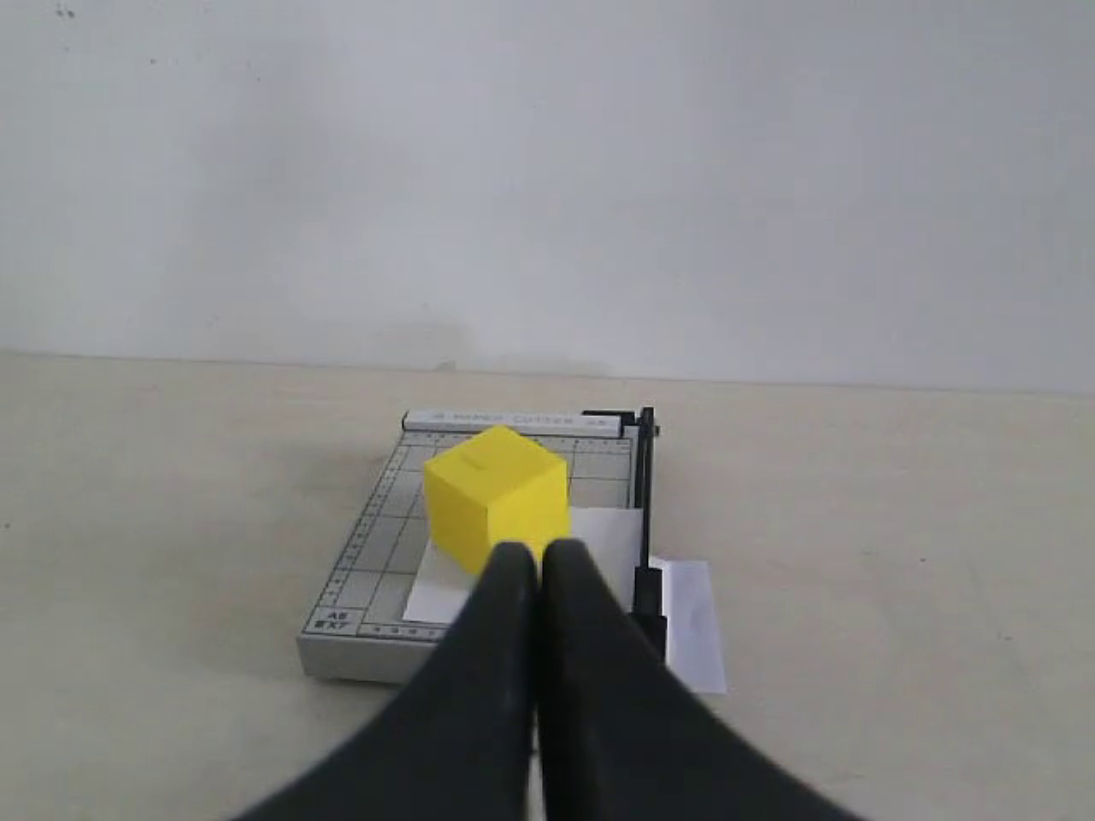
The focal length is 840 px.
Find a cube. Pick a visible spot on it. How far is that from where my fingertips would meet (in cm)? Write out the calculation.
Where the fingertips would meet: pixel (539, 603), depth ≈ 12.1 cm
Cube: pixel (497, 488), depth ≈ 46.6 cm
Ahead = object depth - fingertip depth = 46.6 - 12.1 = 34.5 cm
Right of the fingertips ≈ -2.3 cm
Down from the fingertips ≈ 3.5 cm
Distance = √(ahead² + right² + down²) = √(34.5² + (-2.3)² + 3.5²) = 34.8 cm
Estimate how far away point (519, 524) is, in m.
0.472
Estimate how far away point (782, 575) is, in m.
0.533
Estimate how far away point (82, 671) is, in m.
0.491
